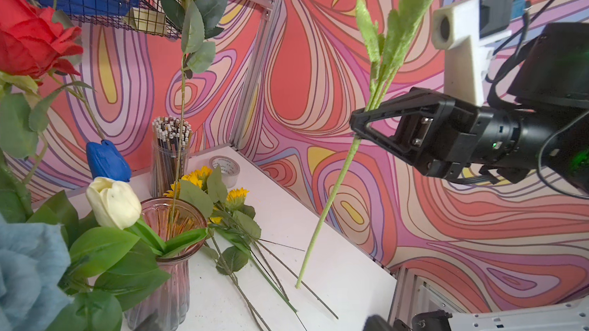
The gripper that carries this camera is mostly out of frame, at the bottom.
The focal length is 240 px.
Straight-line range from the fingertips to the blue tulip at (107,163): twenty-one centimetres.
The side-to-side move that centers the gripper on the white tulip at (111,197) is eleven centimetres to the left.
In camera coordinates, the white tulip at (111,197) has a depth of eighteen centimetres.
